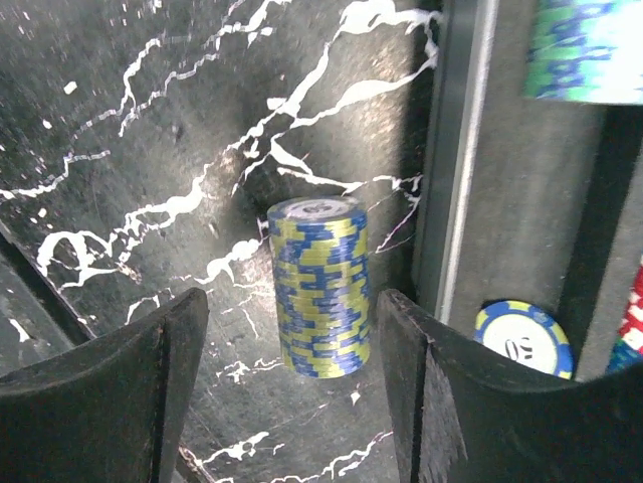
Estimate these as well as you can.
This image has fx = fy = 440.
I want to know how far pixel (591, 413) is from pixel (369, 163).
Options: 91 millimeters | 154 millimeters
154 millimeters
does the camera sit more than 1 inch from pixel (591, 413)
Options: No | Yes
Yes
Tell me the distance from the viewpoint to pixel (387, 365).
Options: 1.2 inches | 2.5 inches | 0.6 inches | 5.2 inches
5.2 inches
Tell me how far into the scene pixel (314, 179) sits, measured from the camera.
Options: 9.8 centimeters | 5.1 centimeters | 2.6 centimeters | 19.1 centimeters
19.1 centimeters
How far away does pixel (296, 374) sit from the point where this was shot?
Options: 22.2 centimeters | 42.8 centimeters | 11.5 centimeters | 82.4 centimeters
22.2 centimeters
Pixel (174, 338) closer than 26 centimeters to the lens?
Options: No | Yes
Yes
